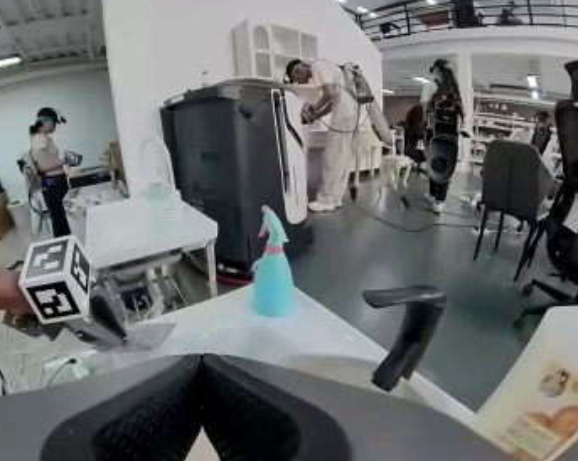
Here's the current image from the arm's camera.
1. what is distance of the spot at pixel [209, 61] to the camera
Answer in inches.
79.3 inches
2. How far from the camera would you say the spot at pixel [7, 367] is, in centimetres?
77.6 centimetres
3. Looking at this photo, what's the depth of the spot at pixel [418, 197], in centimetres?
327.4 centimetres
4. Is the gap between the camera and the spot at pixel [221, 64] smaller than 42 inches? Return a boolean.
False
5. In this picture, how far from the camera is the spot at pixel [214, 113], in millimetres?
1114 millimetres
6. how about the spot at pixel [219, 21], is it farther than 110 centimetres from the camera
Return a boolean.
True
